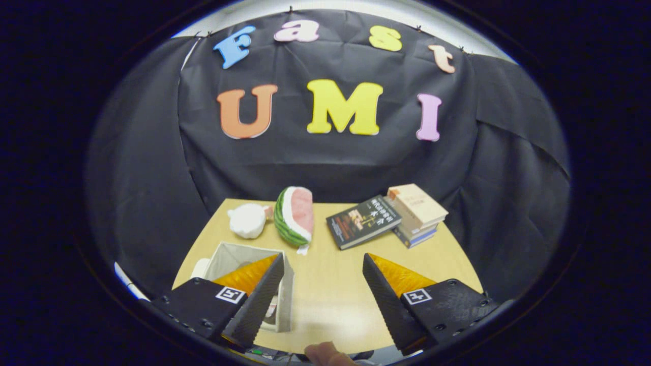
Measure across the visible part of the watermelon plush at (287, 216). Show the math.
Actual size ~ 14.3 cm
Endpoints: (273, 216), (313, 216)
Size in pixels = 313 - 273 = 40 px
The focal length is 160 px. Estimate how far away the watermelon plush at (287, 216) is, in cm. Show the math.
Depth = focal length * actual size / size in pixels = 160 * 14.3 / 40 = 57.2 cm
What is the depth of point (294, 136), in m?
0.75
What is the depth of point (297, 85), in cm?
63.1
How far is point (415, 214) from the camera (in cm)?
54.5
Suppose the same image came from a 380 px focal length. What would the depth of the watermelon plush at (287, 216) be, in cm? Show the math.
Depth = focal length * actual size / size in pixels = 380 * 14.3 / 40 = 135.8 cm
